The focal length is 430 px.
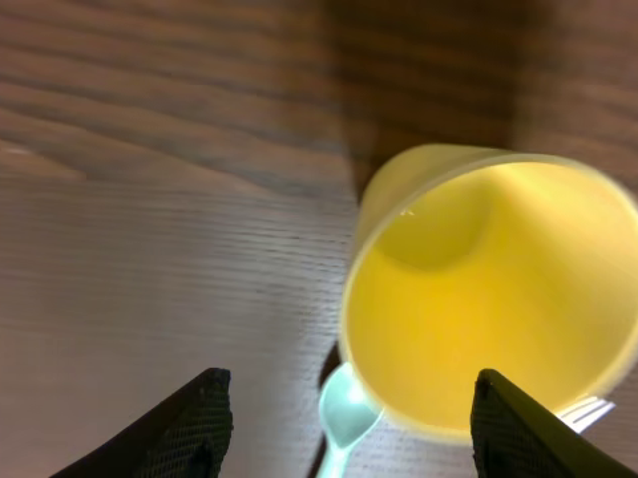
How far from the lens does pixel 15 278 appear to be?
19.3 centimetres

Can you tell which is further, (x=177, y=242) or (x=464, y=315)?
(x=177, y=242)

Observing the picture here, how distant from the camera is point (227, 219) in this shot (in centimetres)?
18.1

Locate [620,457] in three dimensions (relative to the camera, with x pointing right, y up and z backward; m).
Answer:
(0.166, -0.120, -0.225)

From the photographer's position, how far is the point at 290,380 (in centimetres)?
21.0

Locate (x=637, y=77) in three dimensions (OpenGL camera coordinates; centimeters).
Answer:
(12.1, 6.2, -15.6)

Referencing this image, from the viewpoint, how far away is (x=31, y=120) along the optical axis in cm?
16.9

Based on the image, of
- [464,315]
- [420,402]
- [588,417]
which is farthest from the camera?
[588,417]

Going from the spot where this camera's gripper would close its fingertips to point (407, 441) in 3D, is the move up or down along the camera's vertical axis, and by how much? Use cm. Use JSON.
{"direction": "down", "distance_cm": 7.2}

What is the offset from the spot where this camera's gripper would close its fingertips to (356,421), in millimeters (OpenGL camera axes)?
(14, -56, -115)

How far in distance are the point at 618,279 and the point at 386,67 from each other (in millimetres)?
104

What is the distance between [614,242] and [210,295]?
15.4cm

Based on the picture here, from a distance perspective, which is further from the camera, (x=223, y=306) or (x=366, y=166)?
(x=223, y=306)

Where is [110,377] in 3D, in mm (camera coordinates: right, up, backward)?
(-99, -66, -211)

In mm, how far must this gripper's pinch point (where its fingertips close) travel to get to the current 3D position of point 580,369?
70

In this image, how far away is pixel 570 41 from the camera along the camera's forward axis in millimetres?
153

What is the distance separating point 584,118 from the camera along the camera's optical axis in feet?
0.532

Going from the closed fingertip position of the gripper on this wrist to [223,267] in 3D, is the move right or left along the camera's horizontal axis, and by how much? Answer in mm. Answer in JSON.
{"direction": "left", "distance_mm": 45}

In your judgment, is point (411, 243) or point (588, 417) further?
point (588, 417)

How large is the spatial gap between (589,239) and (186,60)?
0.147 meters

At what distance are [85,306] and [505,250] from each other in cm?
18.1

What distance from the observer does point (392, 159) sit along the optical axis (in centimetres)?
16.8

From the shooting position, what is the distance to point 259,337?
0.201 m

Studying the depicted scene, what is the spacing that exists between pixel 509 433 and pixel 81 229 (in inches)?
6.99

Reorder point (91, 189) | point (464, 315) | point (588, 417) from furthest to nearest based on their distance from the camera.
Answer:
point (588, 417) → point (91, 189) → point (464, 315)

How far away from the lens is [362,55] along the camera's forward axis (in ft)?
0.514
